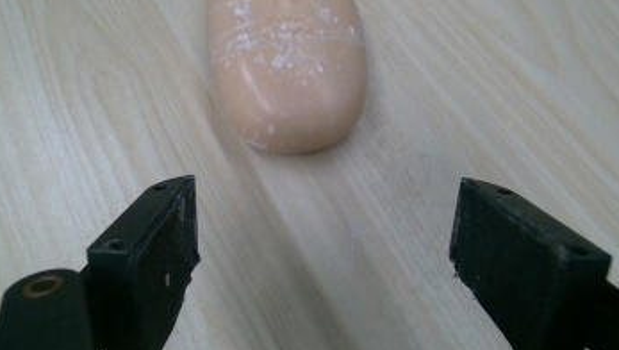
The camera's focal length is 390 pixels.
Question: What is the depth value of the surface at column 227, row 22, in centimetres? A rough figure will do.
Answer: Approx. 14 centimetres

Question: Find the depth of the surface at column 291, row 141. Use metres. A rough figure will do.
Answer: Approx. 0.13 metres

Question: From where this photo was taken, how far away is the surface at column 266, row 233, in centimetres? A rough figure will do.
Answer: Approx. 14 centimetres

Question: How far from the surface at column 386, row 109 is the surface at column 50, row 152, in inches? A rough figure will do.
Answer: Approx. 5 inches

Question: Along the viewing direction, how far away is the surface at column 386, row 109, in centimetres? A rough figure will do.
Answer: Approx. 16 centimetres

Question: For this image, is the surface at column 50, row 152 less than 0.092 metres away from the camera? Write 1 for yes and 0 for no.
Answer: 0

